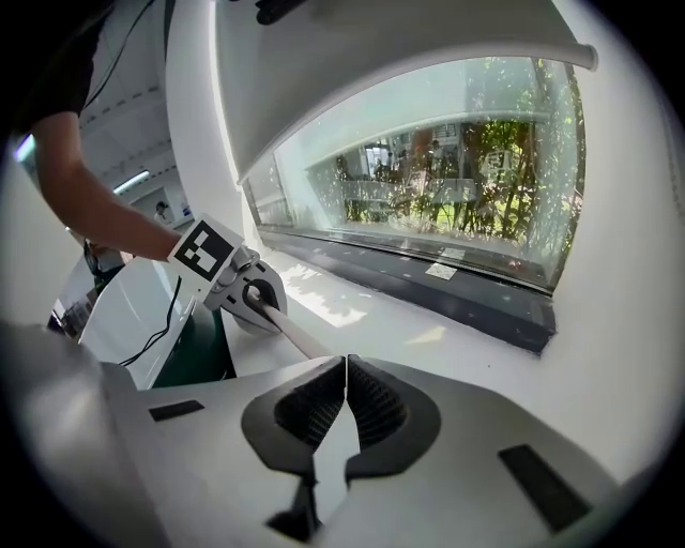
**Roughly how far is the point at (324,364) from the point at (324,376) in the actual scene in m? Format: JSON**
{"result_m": 0.012}

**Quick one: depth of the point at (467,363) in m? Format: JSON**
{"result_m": 0.157}

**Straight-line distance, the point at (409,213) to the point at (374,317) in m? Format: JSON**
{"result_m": 0.265}

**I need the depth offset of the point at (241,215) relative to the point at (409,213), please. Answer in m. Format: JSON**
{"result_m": 0.222}

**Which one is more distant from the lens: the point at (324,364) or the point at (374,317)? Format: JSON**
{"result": "point at (374,317)"}

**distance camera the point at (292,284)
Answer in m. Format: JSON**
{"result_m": 0.414}

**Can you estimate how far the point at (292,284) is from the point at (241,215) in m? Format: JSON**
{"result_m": 0.431}

